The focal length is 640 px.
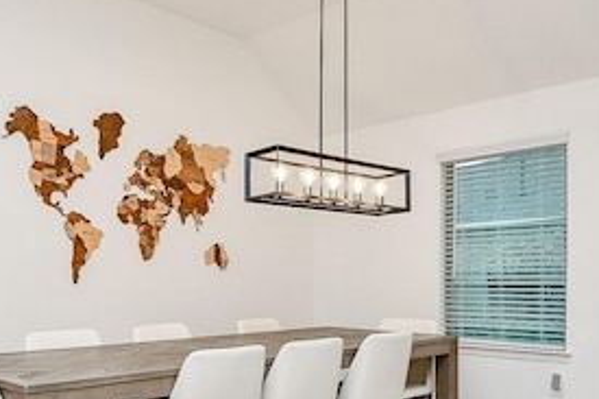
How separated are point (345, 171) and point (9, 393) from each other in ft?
7.36

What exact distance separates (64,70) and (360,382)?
2.71 metres

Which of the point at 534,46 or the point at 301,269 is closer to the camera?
the point at 534,46

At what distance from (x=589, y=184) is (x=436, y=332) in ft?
4.70

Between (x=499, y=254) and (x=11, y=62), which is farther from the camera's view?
(x=499, y=254)

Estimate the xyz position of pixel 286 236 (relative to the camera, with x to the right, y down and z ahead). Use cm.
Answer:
(-15, 35, 579)

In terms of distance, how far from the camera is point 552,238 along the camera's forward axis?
4939 mm

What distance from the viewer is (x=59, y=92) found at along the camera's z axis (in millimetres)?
4062

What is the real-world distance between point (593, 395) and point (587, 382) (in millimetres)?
92

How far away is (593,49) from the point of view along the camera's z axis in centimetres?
458

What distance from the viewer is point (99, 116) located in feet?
14.0

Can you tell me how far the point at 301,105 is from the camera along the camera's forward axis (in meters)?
5.95

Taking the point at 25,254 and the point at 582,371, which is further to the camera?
the point at 582,371

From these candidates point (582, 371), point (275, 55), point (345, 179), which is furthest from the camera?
point (275, 55)

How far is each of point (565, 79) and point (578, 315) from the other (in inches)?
64.0

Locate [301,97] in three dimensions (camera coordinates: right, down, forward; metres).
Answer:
(-0.02, -0.88, 5.87)

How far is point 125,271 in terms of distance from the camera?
436 centimetres

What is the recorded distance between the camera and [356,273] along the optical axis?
5.75 meters

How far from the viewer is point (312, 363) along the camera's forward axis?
2.82 meters

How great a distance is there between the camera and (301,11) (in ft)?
16.5

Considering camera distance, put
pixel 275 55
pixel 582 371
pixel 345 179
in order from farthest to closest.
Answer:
pixel 275 55 → pixel 582 371 → pixel 345 179

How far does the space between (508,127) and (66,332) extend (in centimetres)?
358

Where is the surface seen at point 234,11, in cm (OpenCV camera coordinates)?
(-53, -139, 501)
